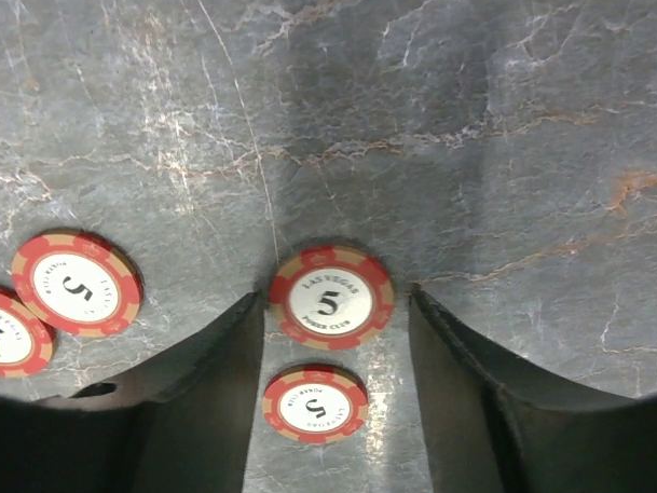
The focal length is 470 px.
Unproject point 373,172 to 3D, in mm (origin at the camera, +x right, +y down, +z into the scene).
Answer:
(13, -21, 130)

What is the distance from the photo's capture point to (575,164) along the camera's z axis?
127 millimetres

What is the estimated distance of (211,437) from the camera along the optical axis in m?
0.09

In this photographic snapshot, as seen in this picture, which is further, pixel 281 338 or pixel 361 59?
pixel 281 338

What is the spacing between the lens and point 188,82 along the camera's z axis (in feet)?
0.39

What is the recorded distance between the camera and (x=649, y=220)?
135 mm

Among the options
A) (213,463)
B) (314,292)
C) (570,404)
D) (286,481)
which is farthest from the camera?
(286,481)

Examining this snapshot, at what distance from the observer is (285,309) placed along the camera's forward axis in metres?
0.15

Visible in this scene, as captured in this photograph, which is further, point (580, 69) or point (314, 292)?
point (314, 292)

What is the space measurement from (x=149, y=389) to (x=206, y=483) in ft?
0.07

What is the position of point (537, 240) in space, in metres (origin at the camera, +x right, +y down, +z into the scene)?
(0.063, -0.002, 0.139)

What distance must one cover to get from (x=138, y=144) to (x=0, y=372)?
10.7 centimetres

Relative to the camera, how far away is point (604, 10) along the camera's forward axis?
108mm

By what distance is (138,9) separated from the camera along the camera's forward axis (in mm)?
111

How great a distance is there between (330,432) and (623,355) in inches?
4.35

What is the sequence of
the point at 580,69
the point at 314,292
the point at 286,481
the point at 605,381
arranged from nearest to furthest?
1. the point at 580,69
2. the point at 314,292
3. the point at 605,381
4. the point at 286,481

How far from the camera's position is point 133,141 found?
0.13 metres

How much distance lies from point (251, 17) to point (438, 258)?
8.4cm

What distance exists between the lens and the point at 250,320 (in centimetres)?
12.1

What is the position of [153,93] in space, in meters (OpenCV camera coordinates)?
(-0.045, -0.039, 0.121)

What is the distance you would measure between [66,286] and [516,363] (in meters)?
0.13

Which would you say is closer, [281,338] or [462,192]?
[462,192]

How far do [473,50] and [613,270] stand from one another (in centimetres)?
8.3
